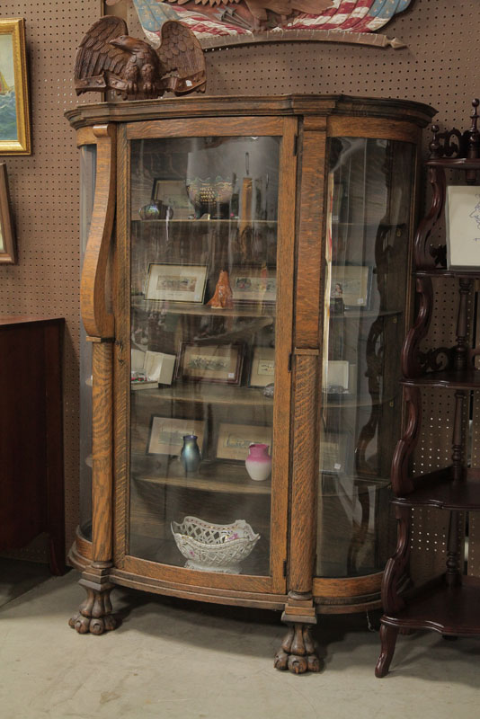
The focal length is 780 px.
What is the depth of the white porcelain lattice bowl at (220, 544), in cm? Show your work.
Endpoints: (171, 532), (260, 538)
Actual size ≈ 33.7 cm
Apparent size = √((260 - 171)² + (538 - 532)²) = 89 px
Depth = focal length · actual size / apparent size = 780 · 33.7 / 89 = 295.3 cm
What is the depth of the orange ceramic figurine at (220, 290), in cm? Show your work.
Endpoints: (226, 270), (211, 308)
Actual size ≈ 15.1 cm
Apparent size = √((226 - 211)² + (308 - 270)²) = 41 px
Depth = focal length · actual size / apparent size = 780 · 15.1 / 41 = 287.3 cm
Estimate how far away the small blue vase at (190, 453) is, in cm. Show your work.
Endpoints: (190, 434), (190, 472)
Actual size ≈ 14.9 cm
Apparent size = 472 - 434 = 38 px
Depth = focal length · actual size / apparent size = 780 · 14.9 / 38 = 305.8 cm
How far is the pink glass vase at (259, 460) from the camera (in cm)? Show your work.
Endpoints: (258, 443), (258, 481)
Actual size ≈ 14.4 cm
Apparent size = 481 - 443 = 38 px
Depth = focal length · actual size / apparent size = 780 · 14.4 / 38 = 295.6 cm
